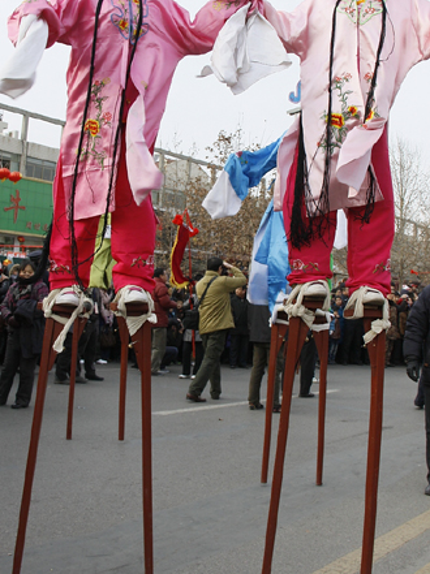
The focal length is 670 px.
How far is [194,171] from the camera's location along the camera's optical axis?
30973 mm

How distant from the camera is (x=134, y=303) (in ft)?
9.94

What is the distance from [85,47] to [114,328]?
951 centimetres

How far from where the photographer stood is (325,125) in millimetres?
3108

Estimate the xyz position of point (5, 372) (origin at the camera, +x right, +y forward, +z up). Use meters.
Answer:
(-2.37, 7.70, -0.97)

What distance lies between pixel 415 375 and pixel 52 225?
3.21 metres

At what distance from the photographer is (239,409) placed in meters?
8.38

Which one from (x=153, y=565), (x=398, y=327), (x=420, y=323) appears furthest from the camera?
(x=398, y=327)

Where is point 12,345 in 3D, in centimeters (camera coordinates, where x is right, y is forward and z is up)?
(-229, 767, -66)

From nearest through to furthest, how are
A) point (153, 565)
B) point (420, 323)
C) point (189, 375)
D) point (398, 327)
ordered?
1. point (153, 565)
2. point (420, 323)
3. point (189, 375)
4. point (398, 327)

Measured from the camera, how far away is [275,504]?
2.88 m

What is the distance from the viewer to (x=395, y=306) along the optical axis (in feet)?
45.9

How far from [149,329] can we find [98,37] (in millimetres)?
1392

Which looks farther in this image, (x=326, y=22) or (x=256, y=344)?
(x=256, y=344)

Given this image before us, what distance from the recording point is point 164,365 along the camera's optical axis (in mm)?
12526

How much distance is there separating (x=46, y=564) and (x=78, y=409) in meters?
4.53

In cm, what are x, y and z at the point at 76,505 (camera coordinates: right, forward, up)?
(-85, 422, -135)

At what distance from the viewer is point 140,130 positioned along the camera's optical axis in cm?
301

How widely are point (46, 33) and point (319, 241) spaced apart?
1.56m

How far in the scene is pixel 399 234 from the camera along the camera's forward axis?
93.9ft

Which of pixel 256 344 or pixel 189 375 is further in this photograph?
pixel 189 375

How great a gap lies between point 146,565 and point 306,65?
237cm

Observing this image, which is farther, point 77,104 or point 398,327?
point 398,327
